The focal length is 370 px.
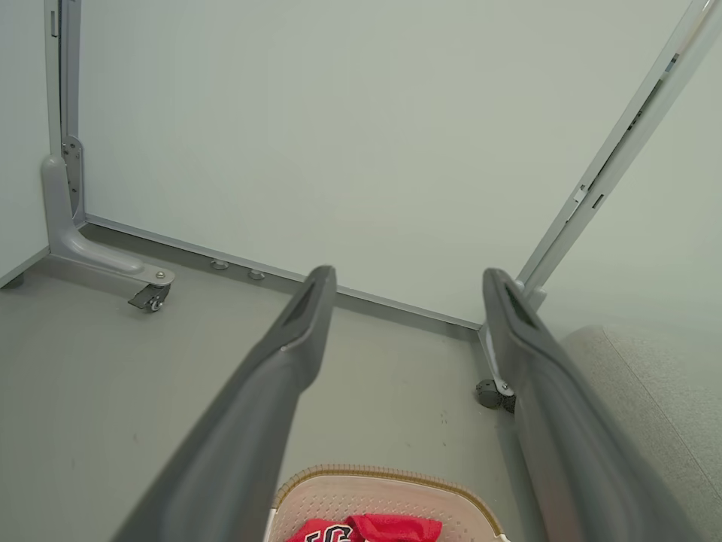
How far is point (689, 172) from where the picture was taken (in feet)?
2.31

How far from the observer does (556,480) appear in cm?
5.9

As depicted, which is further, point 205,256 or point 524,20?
point 205,256

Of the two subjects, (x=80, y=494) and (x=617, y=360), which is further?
(x=617, y=360)

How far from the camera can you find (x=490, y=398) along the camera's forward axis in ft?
2.69

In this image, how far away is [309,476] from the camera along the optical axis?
445 millimetres

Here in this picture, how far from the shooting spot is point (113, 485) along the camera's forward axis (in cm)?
51.9

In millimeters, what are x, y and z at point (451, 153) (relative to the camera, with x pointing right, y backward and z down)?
(180, -710, -232)

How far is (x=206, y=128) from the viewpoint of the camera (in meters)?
0.70

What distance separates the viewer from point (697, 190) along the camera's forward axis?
72.5cm

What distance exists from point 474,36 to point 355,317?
65.1 centimetres

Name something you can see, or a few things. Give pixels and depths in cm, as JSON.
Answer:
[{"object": "pale wall panel", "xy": [368, 136], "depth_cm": 69.8}]

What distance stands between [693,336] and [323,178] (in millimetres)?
1116

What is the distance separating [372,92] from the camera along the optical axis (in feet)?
2.15

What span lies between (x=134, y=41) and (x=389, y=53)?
16.83 inches

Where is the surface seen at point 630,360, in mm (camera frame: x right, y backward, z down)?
(431, -548, 144)

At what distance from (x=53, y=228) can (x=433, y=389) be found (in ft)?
2.60

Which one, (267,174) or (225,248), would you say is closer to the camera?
(267,174)
